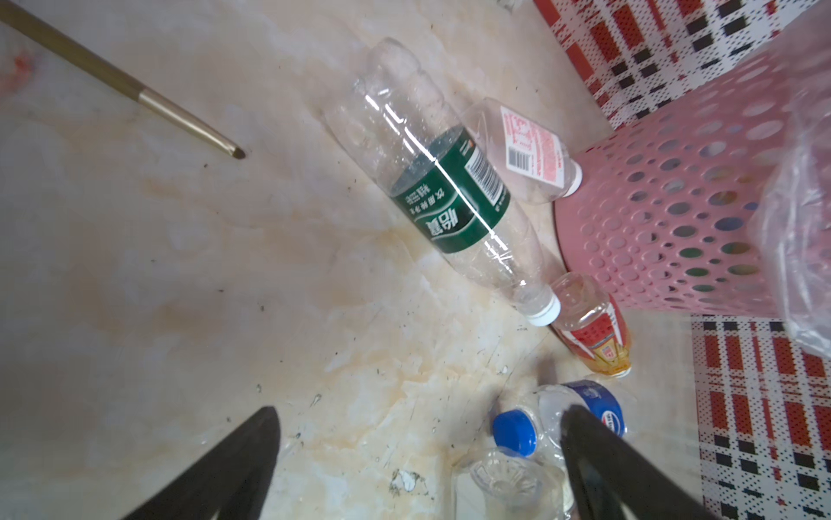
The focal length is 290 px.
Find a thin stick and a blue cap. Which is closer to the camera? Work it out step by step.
Thin stick: pixel (136, 89), depth ≈ 13.2 cm
Blue cap: pixel (515, 436), depth ≈ 21.9 cm
Depths: 13.2 < 21.9
Answer: thin stick
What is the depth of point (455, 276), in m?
0.24
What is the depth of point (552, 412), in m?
0.23
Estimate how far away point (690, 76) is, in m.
0.48
